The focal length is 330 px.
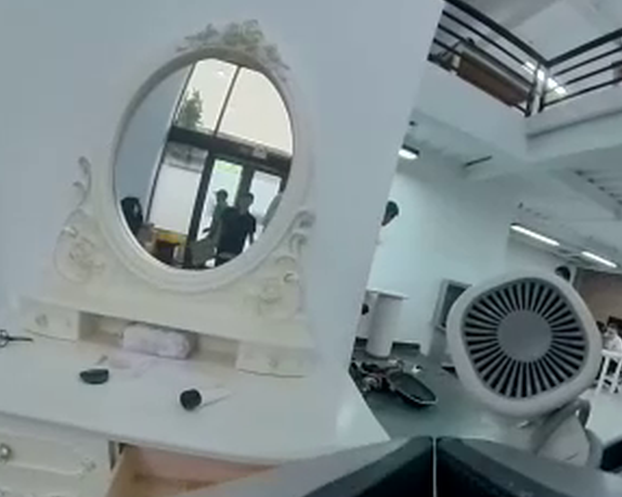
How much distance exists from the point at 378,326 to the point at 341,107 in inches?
118.78

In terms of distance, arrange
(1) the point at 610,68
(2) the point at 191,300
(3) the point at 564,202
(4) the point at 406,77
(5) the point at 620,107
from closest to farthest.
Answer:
(2) the point at 191,300 < (4) the point at 406,77 < (5) the point at 620,107 < (1) the point at 610,68 < (3) the point at 564,202

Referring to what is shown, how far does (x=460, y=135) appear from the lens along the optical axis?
2.79 metres

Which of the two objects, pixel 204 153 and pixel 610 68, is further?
pixel 610 68

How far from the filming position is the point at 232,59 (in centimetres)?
88.1

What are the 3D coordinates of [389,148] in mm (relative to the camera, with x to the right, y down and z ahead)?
(226, -311, 977)

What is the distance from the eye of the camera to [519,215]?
4.05 meters

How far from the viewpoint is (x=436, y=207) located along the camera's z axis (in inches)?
148.08

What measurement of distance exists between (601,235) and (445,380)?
350.9cm

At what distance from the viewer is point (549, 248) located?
423.7 cm

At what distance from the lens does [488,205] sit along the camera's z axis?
12.548 feet

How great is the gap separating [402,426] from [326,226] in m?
1.83

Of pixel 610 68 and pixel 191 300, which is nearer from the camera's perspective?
pixel 191 300

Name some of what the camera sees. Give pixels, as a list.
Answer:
- oval mirror (204, 163)
- hair dryer (523, 343)

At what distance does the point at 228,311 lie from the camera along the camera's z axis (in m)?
0.89

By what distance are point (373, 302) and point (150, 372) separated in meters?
3.14

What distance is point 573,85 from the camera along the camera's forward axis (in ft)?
8.32

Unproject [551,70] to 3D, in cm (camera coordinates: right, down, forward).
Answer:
(247.8, -210.6, 276.4)
